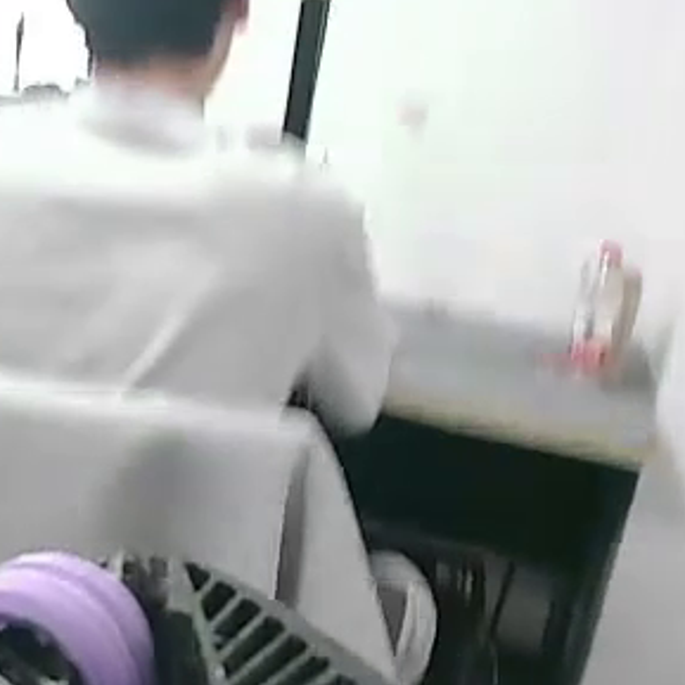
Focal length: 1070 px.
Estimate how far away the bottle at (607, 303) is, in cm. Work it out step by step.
Actual span ≈ 20.4 cm
Edge pixels: (594, 373), (619, 245)
Span in the image = √((619 - 594)² + (373 - 245)²) = 130 px
Distance = focal length · actual span / span in the image = 1070 · 20.4 / 130 = 167.9 cm
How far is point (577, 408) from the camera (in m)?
1.57
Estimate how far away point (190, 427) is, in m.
0.63
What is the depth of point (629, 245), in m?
1.78
